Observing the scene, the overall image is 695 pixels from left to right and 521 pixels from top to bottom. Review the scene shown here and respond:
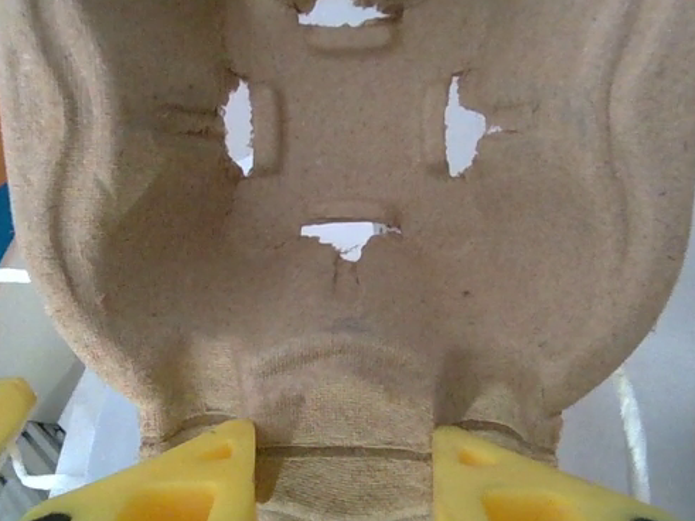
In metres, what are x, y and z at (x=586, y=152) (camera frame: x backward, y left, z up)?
(-0.085, -0.037, 0.017)

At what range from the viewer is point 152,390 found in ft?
0.30

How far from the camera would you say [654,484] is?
13.33 inches

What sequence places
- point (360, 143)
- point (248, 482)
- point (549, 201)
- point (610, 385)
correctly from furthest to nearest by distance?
point (610, 385)
point (360, 143)
point (549, 201)
point (248, 482)

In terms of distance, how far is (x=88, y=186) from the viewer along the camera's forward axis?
8.5cm

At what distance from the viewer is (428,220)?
0.12 m

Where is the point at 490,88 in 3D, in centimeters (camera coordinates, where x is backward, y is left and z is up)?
(-10.7, -2.8, 3.3)

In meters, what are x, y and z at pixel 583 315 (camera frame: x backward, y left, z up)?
(-0.089, -0.038, -0.009)

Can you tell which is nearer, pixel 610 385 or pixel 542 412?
pixel 542 412

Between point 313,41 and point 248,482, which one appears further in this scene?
point 313,41

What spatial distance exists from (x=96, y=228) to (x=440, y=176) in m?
0.07

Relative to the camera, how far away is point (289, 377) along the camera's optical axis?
90mm

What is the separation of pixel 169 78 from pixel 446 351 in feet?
0.22

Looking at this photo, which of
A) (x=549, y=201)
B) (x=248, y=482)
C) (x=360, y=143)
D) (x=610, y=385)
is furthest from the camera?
(x=610, y=385)

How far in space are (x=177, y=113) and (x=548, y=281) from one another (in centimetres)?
7.2

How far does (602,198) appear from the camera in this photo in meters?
0.09

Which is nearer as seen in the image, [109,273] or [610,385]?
[109,273]

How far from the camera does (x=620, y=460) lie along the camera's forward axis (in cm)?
35.2

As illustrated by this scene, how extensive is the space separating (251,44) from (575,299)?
0.08 metres

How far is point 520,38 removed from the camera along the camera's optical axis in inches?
3.89

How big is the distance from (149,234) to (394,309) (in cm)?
4.5

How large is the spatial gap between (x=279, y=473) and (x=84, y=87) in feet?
0.22

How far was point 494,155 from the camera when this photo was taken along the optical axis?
0.11m
